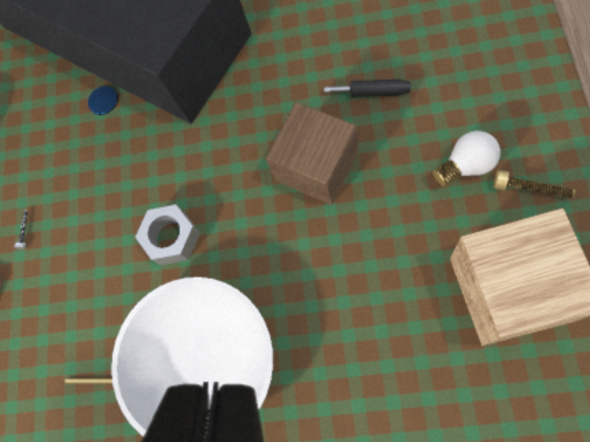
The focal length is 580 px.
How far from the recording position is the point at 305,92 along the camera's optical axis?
1.272 feet

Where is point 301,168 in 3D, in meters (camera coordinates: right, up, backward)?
(0.003, 0.030, -0.330)

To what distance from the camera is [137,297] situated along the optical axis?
0.364 m

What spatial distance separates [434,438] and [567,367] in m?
0.080

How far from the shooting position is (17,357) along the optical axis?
1.191 feet

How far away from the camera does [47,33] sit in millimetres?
380

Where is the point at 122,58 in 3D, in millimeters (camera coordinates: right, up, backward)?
(-103, 97, -336)

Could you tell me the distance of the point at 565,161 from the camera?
35.2 cm

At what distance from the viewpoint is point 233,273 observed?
36.0 centimetres

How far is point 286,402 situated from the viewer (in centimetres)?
33.5

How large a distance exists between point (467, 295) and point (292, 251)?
10.3cm

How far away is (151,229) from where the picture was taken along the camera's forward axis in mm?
362
